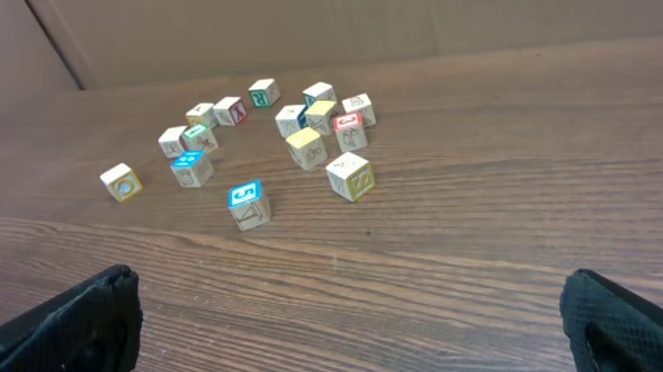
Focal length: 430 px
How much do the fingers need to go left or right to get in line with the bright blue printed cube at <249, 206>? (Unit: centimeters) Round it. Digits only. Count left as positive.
10
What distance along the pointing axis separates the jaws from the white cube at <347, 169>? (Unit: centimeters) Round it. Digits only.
27
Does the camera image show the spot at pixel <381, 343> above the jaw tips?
no
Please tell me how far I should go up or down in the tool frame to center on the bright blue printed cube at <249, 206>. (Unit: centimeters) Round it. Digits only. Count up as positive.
-15
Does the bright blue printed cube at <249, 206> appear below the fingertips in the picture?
no
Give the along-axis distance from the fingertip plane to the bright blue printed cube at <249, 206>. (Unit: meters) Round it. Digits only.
0.25
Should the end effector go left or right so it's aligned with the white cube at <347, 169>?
left
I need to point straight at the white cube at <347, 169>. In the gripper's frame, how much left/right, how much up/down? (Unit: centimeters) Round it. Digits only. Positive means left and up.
(1, -12)
